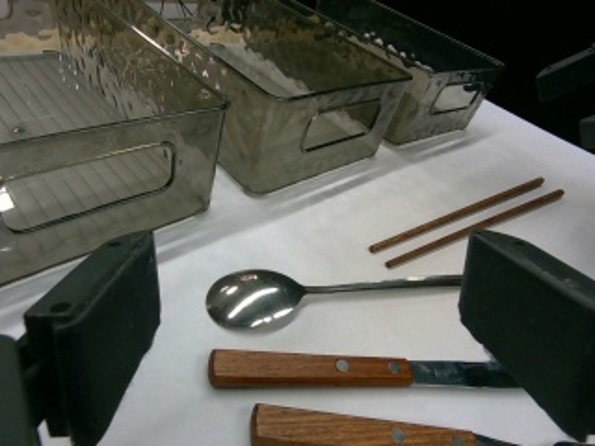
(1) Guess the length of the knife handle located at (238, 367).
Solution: 9.7 cm
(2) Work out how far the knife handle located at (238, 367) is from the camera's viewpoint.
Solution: 17.8 cm
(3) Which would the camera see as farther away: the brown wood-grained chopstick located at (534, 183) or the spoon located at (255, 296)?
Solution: the brown wood-grained chopstick
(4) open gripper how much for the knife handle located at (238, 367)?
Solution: 1.3 cm
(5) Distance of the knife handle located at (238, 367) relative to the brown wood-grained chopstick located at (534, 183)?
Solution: 37.1 cm
